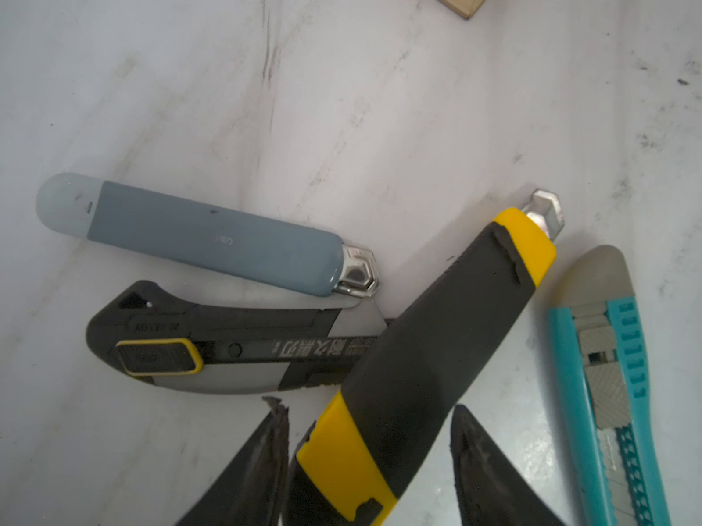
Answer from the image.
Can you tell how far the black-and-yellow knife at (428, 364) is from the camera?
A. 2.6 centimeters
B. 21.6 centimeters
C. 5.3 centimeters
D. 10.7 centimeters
D
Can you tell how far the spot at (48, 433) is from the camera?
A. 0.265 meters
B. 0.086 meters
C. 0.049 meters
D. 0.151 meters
D
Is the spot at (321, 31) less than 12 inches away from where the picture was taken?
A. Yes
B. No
A
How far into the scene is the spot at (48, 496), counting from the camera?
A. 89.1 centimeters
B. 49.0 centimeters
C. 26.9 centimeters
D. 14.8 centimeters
D
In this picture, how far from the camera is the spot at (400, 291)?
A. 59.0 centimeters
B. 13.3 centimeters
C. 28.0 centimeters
B
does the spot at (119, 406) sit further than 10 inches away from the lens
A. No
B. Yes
A
